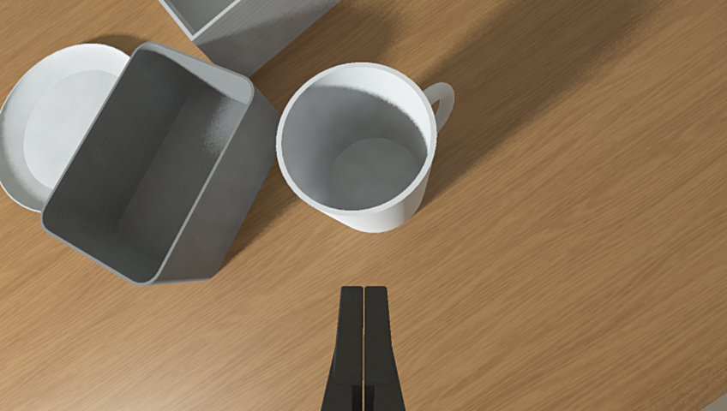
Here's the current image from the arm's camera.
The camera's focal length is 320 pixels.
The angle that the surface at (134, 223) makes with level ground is 0°.
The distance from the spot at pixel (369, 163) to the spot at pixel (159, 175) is 21.4 cm.
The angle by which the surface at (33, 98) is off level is 15°.
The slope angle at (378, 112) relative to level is 89°.
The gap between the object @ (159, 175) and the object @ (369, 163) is 5.3 cm.
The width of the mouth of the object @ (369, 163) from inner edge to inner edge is 8.8 cm.
